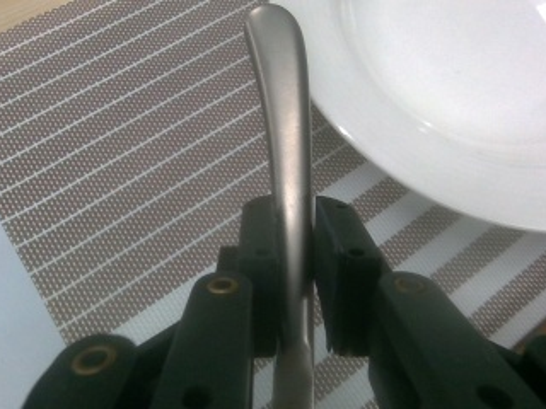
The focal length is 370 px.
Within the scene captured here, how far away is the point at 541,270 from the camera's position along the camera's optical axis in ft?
0.547

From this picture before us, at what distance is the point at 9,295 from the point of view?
0.140 meters

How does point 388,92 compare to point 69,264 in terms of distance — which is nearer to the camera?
point 69,264

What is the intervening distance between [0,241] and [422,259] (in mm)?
176

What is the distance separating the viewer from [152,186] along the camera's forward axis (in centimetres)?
15.8

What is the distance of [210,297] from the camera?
0.065 m

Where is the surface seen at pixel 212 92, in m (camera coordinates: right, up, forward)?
(-0.029, 0.053, 0.173)

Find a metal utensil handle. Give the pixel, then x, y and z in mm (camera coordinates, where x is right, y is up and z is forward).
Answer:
(285, 145), at (3, 15, 93)

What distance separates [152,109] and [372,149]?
0.327 feet

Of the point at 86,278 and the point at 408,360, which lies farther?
the point at 86,278

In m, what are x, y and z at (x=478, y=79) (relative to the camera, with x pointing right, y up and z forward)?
(0.100, 0.061, 0.183)

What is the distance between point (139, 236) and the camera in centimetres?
15.1

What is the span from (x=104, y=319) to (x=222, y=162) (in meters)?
0.080

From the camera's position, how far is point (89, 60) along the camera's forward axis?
0.171 m

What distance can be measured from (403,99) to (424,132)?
29 mm

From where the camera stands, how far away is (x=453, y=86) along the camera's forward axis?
0.181 m

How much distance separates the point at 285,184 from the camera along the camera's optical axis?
9.1 cm

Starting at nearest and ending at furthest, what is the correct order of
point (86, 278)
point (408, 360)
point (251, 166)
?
point (408, 360)
point (86, 278)
point (251, 166)
